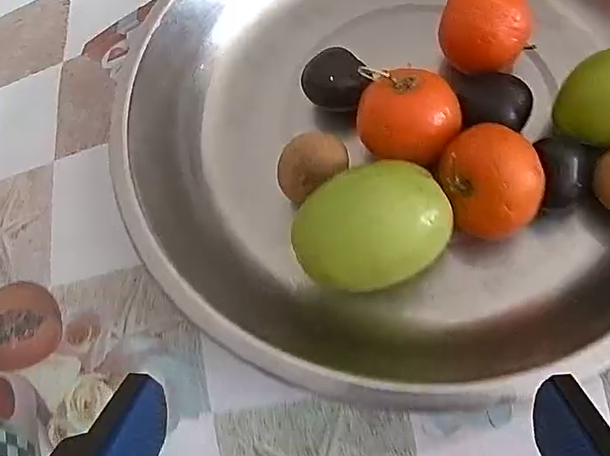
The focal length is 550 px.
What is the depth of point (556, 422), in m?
0.098
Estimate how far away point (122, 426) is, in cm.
9.0
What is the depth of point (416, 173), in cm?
17.0
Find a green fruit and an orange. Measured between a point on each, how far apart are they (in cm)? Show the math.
Green fruit: pixel (375, 223), depth ≈ 16.5 cm
Orange: pixel (485, 26), depth ≈ 18.7 cm
Gap in the image plane ≈ 8.4 cm
Depth gap = 18.7 - 16.5 = 2.2 cm
Distance = √(gap in the image plane² + depth gap²) = √(8.4² + 2.2²) = 8.7 cm
